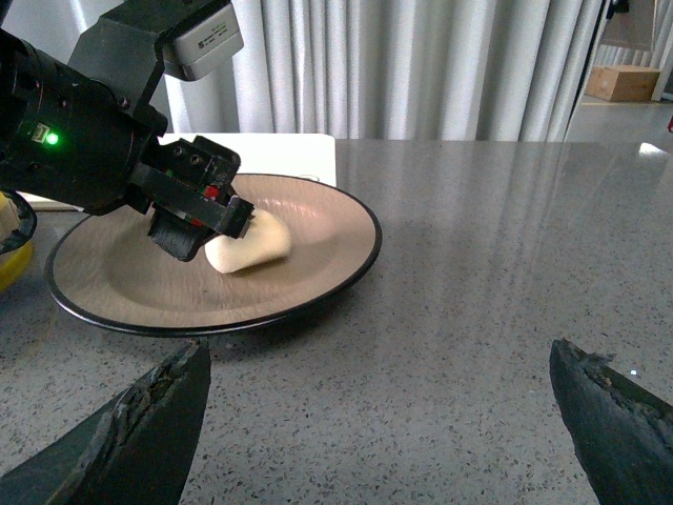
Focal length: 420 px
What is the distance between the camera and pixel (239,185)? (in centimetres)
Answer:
38.5
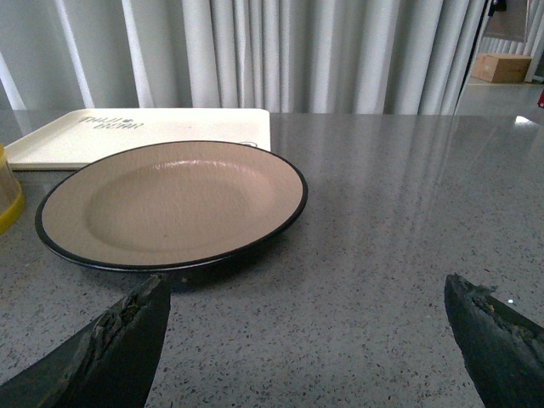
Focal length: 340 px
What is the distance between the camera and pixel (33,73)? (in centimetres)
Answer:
69.9
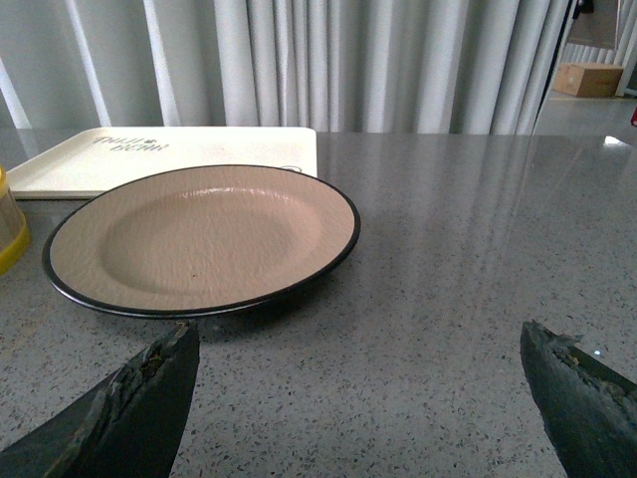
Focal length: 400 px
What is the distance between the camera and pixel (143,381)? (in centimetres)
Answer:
7.4
